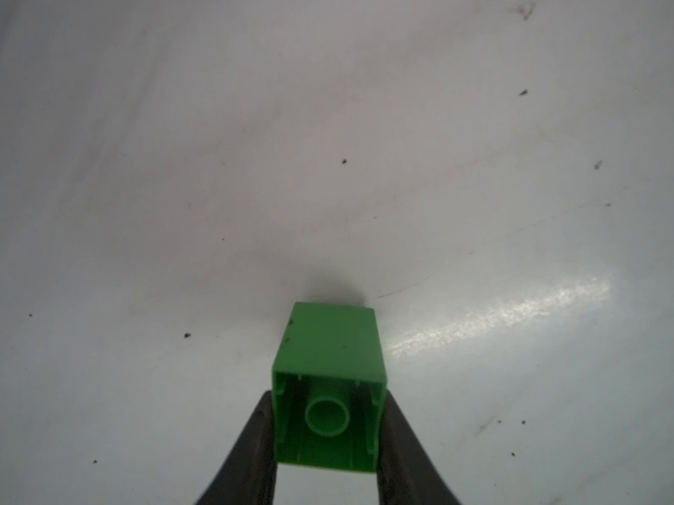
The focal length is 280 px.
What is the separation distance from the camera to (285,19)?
0.091 metres

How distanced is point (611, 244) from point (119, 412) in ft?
0.748

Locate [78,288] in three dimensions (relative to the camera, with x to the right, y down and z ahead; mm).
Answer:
(-119, 15, 126)

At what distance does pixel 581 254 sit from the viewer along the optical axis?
104 mm

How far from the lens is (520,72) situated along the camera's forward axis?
0.090m

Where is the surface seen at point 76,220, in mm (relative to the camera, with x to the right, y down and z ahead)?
(-112, -13, 117)

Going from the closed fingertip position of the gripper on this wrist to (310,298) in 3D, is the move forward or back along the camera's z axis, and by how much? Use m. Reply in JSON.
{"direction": "forward", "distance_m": 0.022}

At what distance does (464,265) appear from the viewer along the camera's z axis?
0.357 feet

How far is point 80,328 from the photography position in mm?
132

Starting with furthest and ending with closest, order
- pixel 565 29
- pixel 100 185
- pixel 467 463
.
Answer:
pixel 467 463, pixel 100 185, pixel 565 29

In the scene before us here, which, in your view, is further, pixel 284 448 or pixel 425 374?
pixel 425 374

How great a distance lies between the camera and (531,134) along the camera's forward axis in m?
0.094

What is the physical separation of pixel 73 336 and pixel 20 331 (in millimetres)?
30

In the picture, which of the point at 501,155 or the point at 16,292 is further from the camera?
the point at 16,292

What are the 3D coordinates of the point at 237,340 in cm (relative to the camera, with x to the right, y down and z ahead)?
(-4.5, 3.7, 12.7)

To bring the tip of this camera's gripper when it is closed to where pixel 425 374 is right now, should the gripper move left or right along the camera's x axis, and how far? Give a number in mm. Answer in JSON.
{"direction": "right", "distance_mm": 41}

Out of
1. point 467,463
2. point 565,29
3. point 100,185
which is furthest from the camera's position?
point 467,463

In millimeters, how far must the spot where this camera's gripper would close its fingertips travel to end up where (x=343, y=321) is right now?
27

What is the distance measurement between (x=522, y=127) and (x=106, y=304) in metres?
0.181

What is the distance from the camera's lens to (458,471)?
0.137 m

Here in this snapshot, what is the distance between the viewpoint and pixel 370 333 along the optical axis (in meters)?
0.096

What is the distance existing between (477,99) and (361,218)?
0.052m

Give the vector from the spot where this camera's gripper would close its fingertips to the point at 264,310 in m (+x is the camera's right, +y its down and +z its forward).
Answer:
(-0.028, -0.025, 0.025)

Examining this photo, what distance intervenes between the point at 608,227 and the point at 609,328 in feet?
0.124

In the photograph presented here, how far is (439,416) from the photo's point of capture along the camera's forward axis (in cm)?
12.9

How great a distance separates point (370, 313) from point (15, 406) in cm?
20.1

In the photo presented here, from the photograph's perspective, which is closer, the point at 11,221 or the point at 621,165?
the point at 621,165
